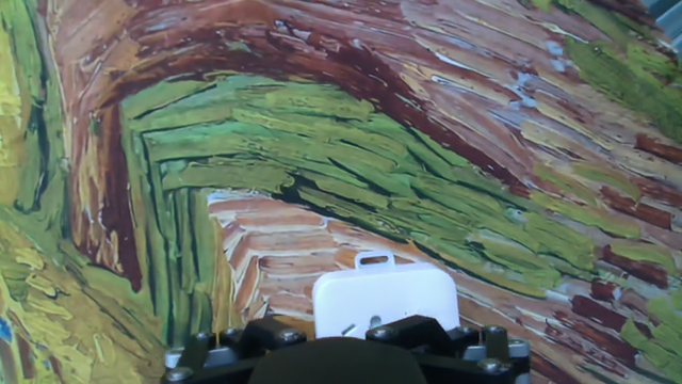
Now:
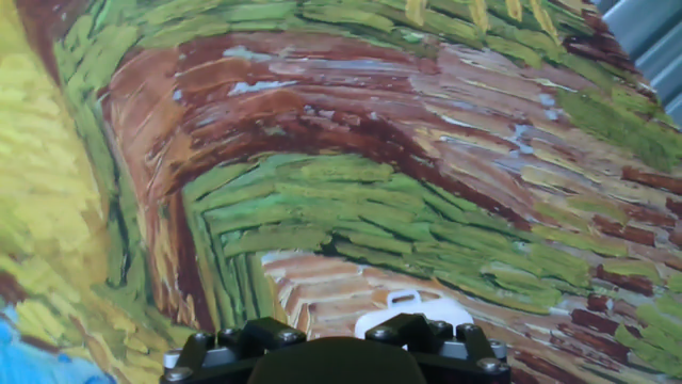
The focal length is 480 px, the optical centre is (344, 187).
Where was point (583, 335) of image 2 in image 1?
[584, 328]
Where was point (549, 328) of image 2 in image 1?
[544, 315]
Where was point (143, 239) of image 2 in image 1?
[66, 157]
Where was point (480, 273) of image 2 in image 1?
[465, 241]
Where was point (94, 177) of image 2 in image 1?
[17, 78]
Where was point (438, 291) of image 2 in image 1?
[414, 257]
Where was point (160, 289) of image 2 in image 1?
[79, 220]
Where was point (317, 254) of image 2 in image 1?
[274, 198]
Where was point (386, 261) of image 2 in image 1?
[356, 215]
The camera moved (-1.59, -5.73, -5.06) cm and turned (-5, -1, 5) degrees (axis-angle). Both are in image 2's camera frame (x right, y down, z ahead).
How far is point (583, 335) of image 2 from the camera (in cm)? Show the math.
In image 1: (584, 328)
Lens distortion: small
Without the rotation = (584, 328) rotated by (5, 1, -5) degrees = (599, 263)
Shift in y = 263 − 335 = -72 px
Pixels from centre = 263 − 187 = 76 px
Depth = (focal length × move down − pixels from centre × move ahead) ÷ shift = (480 × (-5.73) − 76 × (-5.06)) ÷ (-72) = (-2750.4 − (-384.56)) ÷ (-72) = -2365.84 ÷ (-72) = 32.9 cm
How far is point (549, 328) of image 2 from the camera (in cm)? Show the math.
In image 1: (544, 315)
Lens distortion: small
Without the rotation = (544, 315) rotated by (5, 1, -5) degrees = (559, 254)
Shift in y = 254 − 328 = -74 px
Pixels from centre = 254 − 187 = 67 px
Depth = (focal length × move down − pixels from centre × move ahead) ÷ shift = (480 × (-5.73) − 67 × (-5.06)) ÷ (-74) = (-2750.4 − (-339.02)) ÷ (-74) = -2411.38 ÷ (-74) = 32.6 cm
